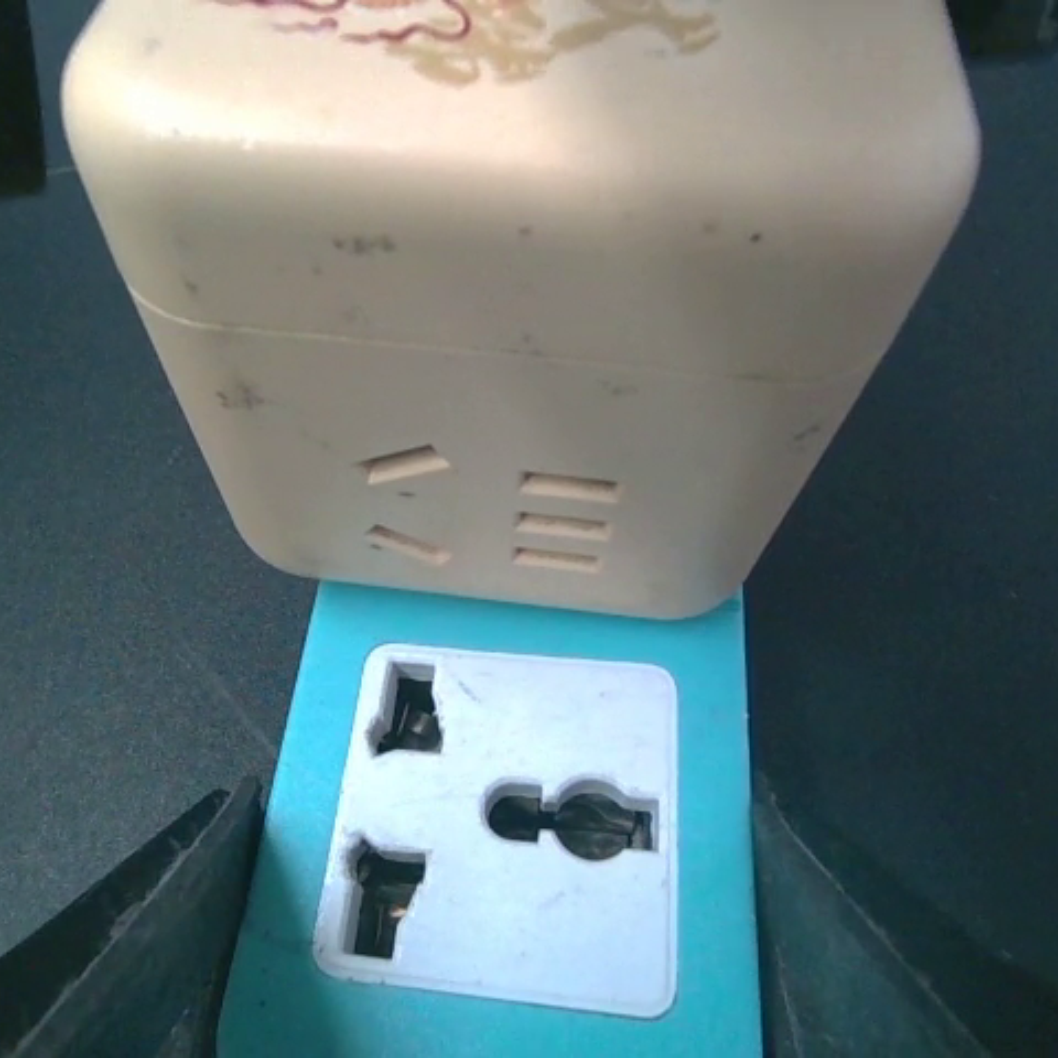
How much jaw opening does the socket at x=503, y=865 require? About 0.033 metres.
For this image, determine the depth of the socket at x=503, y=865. About 0.083 metres.
